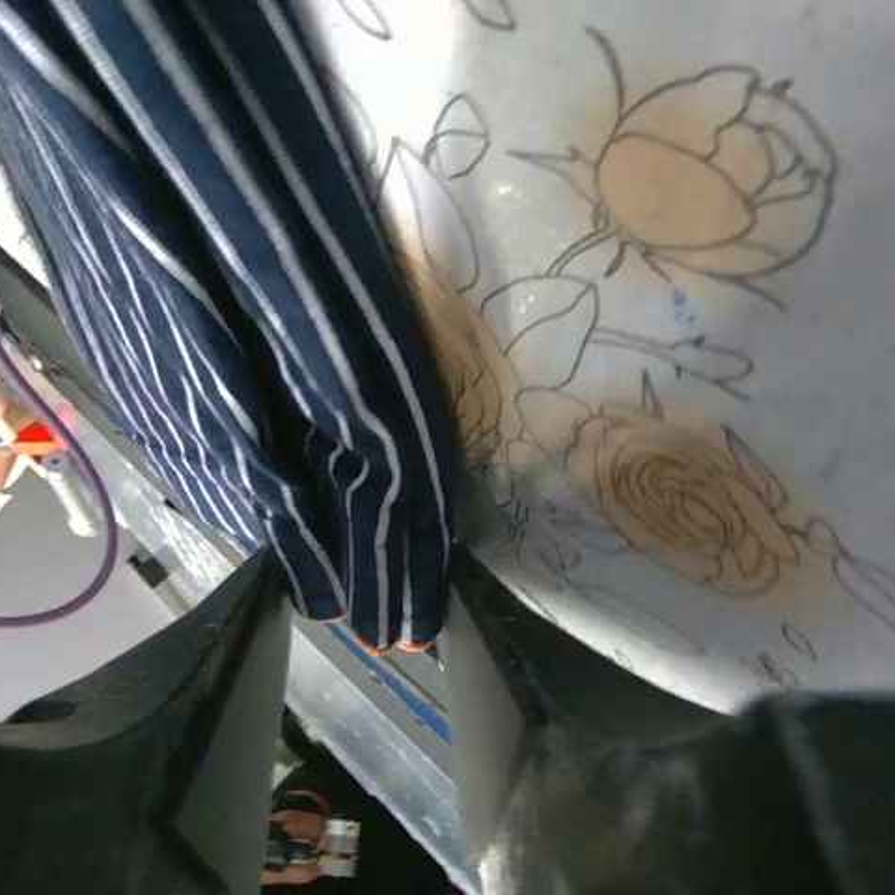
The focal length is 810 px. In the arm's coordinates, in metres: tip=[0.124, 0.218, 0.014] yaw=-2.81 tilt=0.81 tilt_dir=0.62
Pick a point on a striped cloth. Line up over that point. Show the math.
Striped cloth: at (144, 101)
Where the gripper would land: (407, 516)
Error right in the image ≈ -0.025 m
Error up in the image ≈ 0.086 m
Image right, in the arm's axes = (cos(yaw), sin(yaw)) = (cos(-2.81), sin(-2.81)) = (-0.946, -0.326)
Image up, in the arm's axes = (-sin(yaw), cos(yaw)) = (0.326, -0.946)
Move = error right × image right + error up × image up = -0.025 × (-0.946, -0.326) + 0.086 × (0.326, -0.946) = (0.052, -0.073) m
New position = tip + move = (0.124, 0.218) + (0.052, -0.073) = (0.176, 0.145) m
Length of the move = √(0.052² + (-0.073)²) = 0.090 m
Lined up already (within 0.02 m)? 0.090 ≥ 0.02, so no
